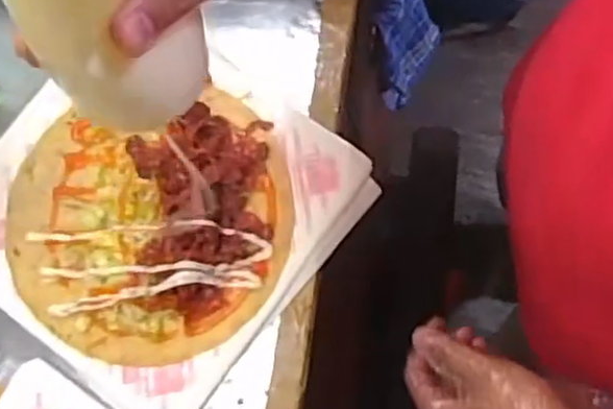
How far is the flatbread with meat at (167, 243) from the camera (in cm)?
52.6
